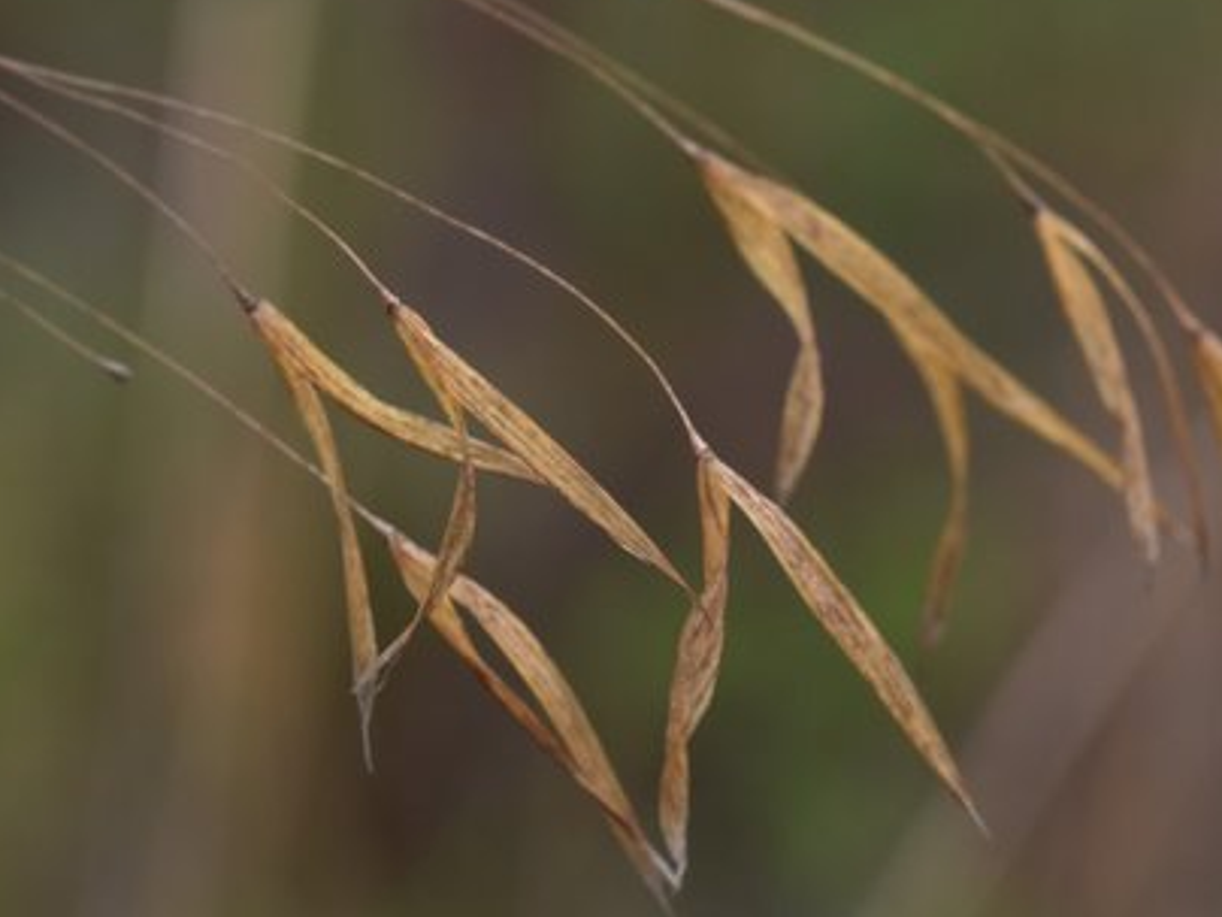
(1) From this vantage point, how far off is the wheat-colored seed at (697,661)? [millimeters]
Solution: 98mm.
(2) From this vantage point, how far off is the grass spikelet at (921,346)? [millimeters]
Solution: 108mm.
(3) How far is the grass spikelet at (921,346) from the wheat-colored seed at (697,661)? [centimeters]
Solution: 1.3cm.
